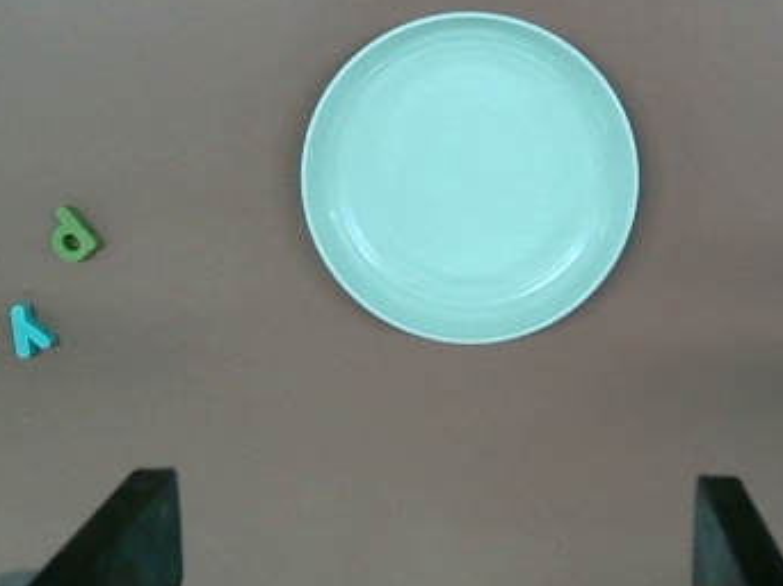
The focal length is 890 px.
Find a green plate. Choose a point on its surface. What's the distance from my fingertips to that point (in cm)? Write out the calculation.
Where the fingertips would meet: at (445, 495), depth ≈ 16.4 cm
Green plate: at (471, 176), depth ≈ 53.6 cm
Forward = object depth - fingertip depth = 53.6 - 16.4 = 37.2 cm
Right of the fingertips ≈ -0.9 cm
Down from the fingertips ≈ -5.8 cm
Total distance = √(forward² + right² + down²) = √(37.2² + (-0.9)² + (-5.8)²) = 37.7 cm
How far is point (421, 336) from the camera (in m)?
0.539
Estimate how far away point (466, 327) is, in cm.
54.2
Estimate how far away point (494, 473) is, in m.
0.574
